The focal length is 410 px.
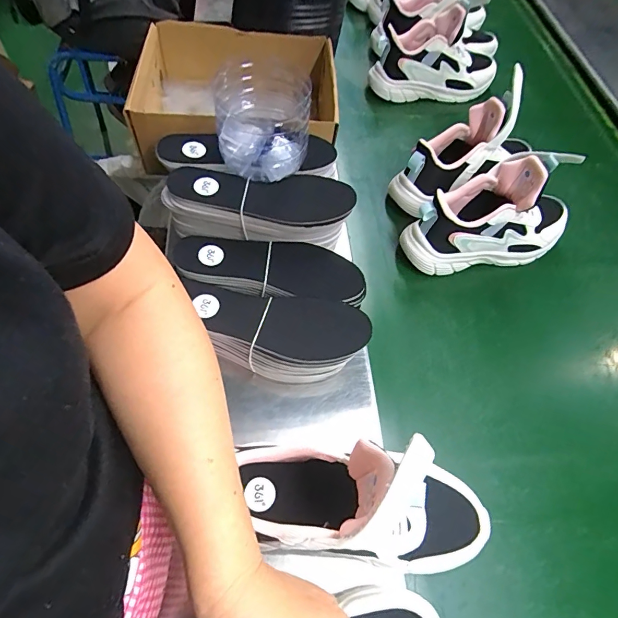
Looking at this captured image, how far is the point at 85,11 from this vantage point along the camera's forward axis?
102.3 centimetres

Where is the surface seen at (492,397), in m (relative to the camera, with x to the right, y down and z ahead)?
(0.222, 0.107, 0.499)

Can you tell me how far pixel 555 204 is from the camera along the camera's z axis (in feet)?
1.983

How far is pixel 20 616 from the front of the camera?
178mm

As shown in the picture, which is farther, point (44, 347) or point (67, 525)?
point (67, 525)

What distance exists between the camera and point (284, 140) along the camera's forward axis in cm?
49.2

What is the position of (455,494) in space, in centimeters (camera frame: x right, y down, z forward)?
(12.9, 16.2, 36.2)

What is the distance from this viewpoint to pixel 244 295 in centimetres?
44.3

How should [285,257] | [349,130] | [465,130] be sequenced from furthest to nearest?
[349,130]
[465,130]
[285,257]

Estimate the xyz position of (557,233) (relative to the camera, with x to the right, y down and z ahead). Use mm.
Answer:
(351, -108, 585)

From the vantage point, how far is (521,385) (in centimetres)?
52.4

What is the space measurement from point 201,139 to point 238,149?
70 millimetres

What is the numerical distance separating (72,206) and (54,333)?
0.238 ft

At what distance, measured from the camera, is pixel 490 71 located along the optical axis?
76.8cm

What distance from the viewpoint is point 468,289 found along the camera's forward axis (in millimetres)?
573

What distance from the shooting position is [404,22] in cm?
77.8

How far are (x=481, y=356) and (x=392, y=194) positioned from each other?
27.1cm

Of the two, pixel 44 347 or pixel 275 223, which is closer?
pixel 44 347

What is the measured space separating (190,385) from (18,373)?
0.100 meters

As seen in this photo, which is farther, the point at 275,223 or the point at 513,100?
the point at 513,100

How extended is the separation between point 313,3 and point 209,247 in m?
0.424

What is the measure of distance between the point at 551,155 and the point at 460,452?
362 mm

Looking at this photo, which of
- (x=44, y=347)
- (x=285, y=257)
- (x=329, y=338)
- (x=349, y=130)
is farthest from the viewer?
(x=349, y=130)
